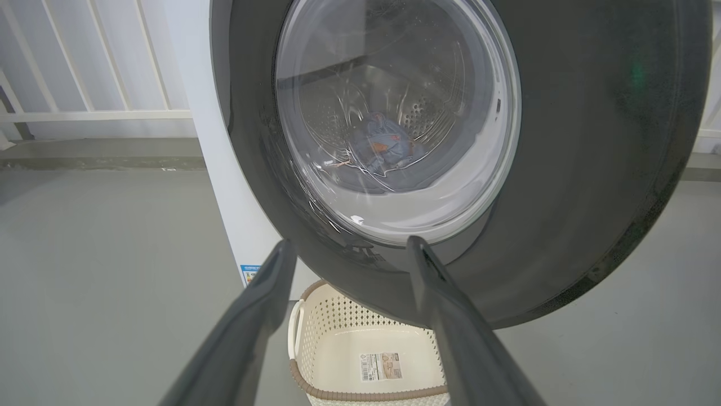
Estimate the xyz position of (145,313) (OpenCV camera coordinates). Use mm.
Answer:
(-464, 254, 587)

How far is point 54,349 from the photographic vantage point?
50.9cm

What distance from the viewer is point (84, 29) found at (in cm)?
90.3

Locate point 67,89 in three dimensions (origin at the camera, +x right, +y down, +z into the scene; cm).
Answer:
(-113.9, -42.4, 102.0)

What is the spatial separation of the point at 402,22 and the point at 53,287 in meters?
0.954

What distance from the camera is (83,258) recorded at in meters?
0.709

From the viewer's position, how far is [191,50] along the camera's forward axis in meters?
0.350

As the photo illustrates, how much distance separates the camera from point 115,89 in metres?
1.016

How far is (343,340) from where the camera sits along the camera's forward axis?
55.3 centimetres

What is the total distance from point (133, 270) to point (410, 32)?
823mm

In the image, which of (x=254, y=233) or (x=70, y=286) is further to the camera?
(x=70, y=286)

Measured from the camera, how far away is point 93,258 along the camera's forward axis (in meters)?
0.712

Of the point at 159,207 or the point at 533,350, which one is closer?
the point at 533,350

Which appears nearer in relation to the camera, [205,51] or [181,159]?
[205,51]

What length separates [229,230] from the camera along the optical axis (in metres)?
0.501

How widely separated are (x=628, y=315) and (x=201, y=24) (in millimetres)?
992

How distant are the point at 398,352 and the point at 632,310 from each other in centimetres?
57.3
